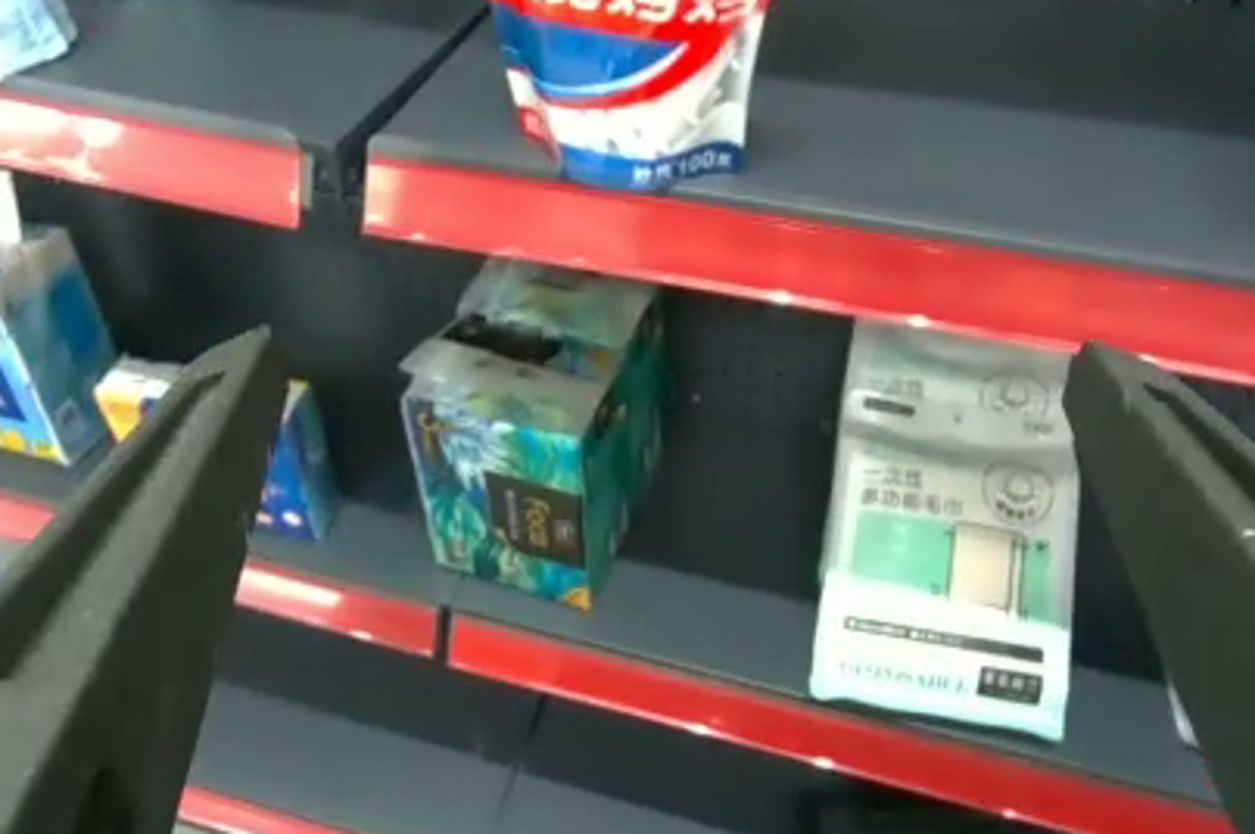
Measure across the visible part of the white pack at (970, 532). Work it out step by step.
True span ~ 16.8 cm
Endpoints: (830, 517), (1075, 544)
Span in the image = sqrt((1075 - 830)**2 + (544 - 517)**2) = 246 px
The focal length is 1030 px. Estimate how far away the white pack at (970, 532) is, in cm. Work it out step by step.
Distance from the camera = focal length * true span / span in the image = 1030 * 16.8 / 246 = 70.3 cm
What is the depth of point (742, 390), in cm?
87.5
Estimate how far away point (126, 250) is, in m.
0.87
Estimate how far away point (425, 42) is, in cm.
59.1
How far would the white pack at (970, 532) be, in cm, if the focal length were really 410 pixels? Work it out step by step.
Distance from the camera = focal length * true span / span in the image = 410 * 16.8 / 246 = 28.0 cm
